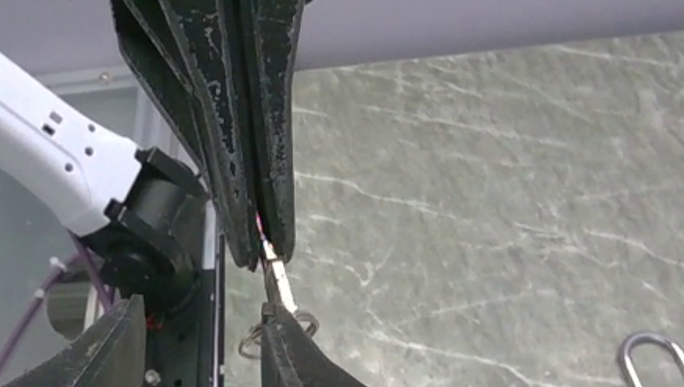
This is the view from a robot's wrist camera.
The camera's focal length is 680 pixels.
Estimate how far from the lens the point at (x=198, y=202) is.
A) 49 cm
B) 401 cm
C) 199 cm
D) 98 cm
A)
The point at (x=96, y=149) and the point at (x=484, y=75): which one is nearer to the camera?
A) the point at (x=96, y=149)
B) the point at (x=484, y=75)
A)
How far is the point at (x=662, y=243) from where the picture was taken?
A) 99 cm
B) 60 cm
B)
